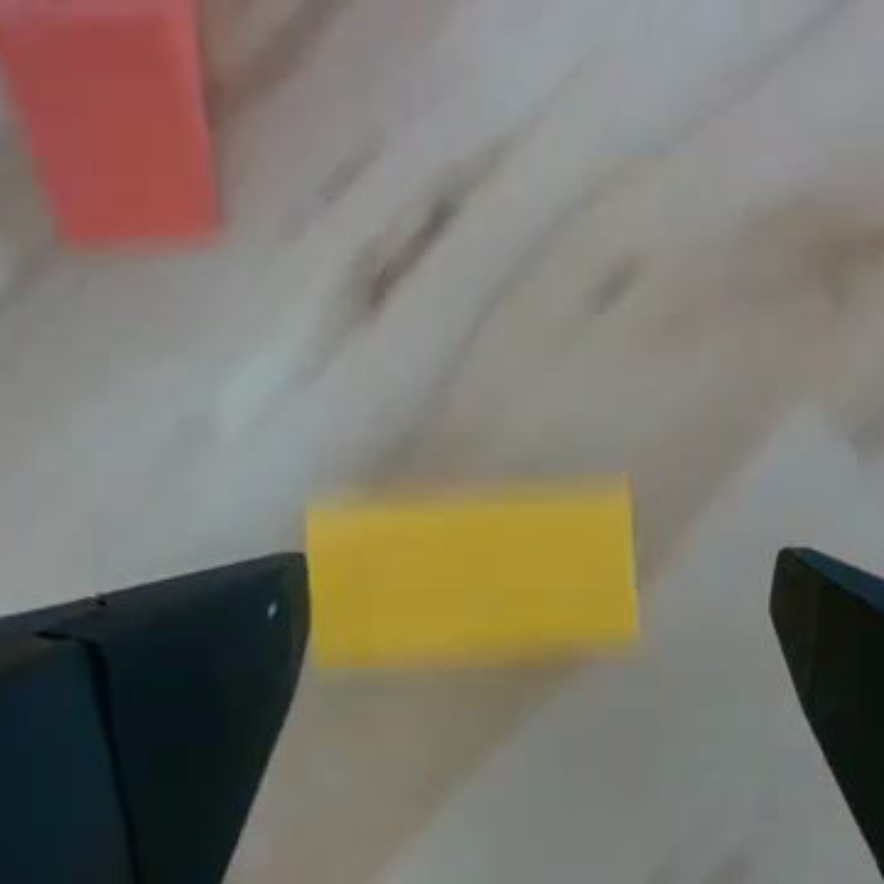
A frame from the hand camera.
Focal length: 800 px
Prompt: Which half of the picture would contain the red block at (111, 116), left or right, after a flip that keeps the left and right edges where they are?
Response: left

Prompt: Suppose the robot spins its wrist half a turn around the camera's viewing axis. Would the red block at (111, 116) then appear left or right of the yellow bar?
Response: right

